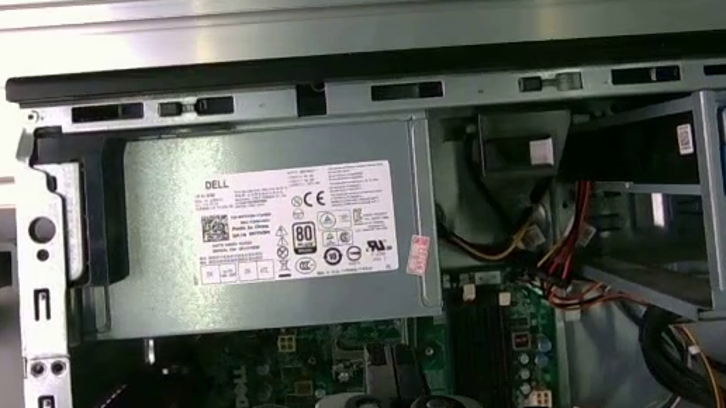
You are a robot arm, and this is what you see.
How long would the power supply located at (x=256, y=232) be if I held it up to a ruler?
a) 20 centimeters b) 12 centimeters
b

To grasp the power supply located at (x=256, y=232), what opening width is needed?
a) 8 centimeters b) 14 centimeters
a

